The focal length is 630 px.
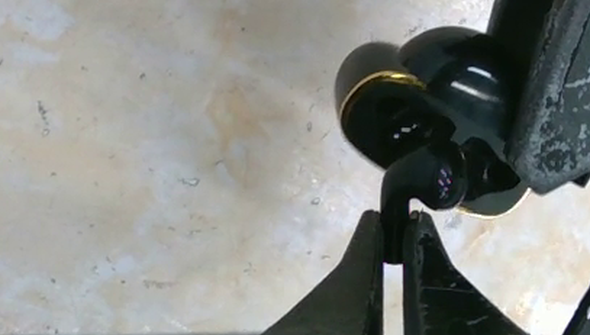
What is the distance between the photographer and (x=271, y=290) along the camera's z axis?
24.7 centimetres

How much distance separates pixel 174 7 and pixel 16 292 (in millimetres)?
111

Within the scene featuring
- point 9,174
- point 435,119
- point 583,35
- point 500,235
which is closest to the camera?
point 583,35

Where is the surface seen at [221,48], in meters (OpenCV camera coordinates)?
(-0.025, -0.042, 0.228)

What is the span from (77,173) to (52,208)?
0.047 ft

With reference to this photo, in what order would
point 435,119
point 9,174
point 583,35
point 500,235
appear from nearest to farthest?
point 583,35
point 435,119
point 9,174
point 500,235

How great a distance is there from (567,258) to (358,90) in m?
0.18

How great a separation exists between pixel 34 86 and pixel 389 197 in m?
0.14

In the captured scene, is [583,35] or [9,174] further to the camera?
[9,174]

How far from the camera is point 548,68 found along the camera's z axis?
4.07 inches

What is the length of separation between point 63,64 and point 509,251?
0.615 feet

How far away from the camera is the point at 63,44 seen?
220 millimetres

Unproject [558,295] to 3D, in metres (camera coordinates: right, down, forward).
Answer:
(0.120, 0.058, 0.271)

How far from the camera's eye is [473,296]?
93 mm

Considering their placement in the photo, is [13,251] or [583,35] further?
[13,251]

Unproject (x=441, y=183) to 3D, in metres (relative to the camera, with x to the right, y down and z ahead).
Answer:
(0.031, 0.003, 0.127)

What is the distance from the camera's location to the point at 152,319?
24.1 centimetres

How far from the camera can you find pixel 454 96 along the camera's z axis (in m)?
0.12

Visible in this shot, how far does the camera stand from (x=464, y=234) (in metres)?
0.26

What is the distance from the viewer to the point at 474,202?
0.452ft

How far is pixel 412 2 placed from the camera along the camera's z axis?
23.7cm

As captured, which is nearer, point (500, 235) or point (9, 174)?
point (9, 174)

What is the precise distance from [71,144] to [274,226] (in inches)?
2.98
